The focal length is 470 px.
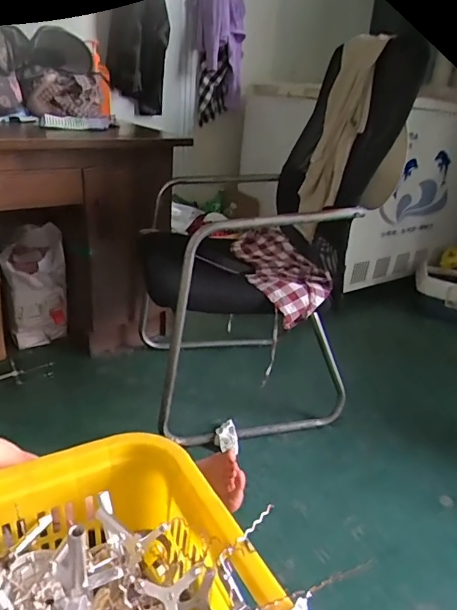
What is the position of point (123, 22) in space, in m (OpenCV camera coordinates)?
(-0.423, -1.137, 1.898)

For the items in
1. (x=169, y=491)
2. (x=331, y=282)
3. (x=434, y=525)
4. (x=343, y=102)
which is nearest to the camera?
(x=169, y=491)

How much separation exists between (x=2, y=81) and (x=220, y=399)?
1.30m

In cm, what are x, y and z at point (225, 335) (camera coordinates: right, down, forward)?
(-1.3, 11.8, 180.2)

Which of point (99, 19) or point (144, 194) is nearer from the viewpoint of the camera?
point (144, 194)

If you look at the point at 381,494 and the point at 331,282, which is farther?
the point at 331,282

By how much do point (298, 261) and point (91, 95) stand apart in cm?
100.0

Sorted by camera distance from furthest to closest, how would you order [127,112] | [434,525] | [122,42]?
[127,112]
[122,42]
[434,525]

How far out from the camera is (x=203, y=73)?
7.907 ft

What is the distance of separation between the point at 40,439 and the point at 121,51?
5.151ft

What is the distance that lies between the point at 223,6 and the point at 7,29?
114.2cm

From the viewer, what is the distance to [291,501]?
1.15 m

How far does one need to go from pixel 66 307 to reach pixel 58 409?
49.6 cm

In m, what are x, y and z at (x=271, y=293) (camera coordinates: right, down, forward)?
(0.111, -0.029, 1.215)

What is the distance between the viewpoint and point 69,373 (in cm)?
153.5

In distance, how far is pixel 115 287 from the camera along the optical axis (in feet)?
5.38

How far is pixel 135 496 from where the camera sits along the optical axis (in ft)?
2.39

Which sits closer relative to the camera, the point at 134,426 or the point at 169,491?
the point at 169,491

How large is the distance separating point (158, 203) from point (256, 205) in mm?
1110

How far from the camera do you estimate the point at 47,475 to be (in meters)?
0.67

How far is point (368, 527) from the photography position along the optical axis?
1.07 m

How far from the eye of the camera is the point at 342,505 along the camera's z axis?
1.12 m

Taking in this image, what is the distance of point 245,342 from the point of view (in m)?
1.75
